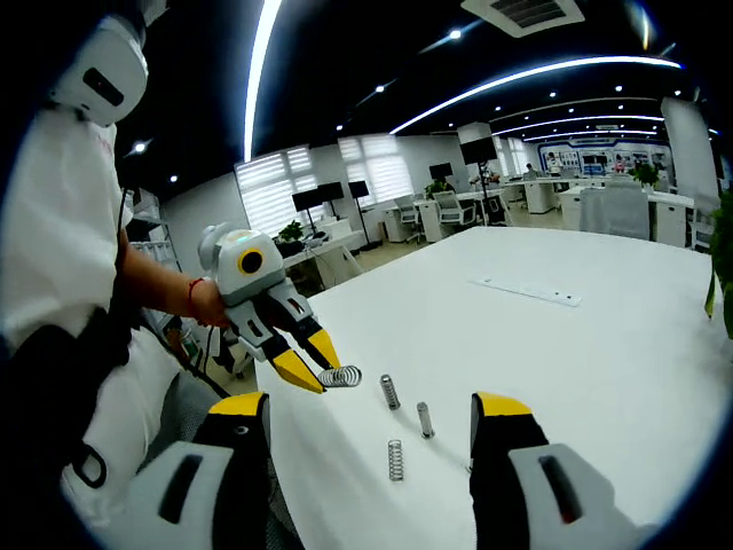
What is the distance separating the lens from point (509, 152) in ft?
18.62

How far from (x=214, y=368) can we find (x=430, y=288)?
8.021ft

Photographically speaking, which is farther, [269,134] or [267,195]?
[267,195]

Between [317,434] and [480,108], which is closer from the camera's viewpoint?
[317,434]

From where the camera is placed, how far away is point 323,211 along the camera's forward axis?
478.9cm

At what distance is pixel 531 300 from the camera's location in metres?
0.44

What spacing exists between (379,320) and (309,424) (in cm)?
31.1

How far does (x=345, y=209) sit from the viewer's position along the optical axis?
16.205 feet

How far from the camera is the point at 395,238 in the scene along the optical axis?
499.6cm

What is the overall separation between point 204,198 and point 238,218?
86.1 centimetres

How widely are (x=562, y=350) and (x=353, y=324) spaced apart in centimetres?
46.0

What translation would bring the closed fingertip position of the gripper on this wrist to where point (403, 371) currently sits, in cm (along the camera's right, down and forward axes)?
(4.9, 8.3, 25.1)

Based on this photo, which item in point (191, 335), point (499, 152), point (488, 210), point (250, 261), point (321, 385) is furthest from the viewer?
point (499, 152)

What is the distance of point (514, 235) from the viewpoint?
896 mm

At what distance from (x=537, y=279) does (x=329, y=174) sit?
491.0cm

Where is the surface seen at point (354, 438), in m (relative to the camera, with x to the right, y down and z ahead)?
(-0.023, 0.205, 0.272)

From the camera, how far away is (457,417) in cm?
25.8

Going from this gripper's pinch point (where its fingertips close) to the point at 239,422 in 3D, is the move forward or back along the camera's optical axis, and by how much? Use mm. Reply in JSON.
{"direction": "back", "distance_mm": 27}

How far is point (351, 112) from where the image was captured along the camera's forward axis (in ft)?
12.21

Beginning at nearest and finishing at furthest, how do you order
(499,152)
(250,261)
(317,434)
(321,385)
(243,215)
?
(321,385) → (250,261) → (317,434) → (243,215) → (499,152)

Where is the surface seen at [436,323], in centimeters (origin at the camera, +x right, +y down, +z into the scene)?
(13.5, 8.3, 48.2)

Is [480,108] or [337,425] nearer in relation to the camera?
[337,425]

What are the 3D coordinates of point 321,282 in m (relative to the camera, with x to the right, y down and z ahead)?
(-0.671, -0.016, 3.172)

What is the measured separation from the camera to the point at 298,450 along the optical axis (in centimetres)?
26.4

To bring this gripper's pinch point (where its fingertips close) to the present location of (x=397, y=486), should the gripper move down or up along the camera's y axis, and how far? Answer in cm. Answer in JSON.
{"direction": "down", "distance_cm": 15.6}

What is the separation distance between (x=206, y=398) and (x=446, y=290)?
23.02 inches

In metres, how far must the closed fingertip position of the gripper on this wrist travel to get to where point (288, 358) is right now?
0.10
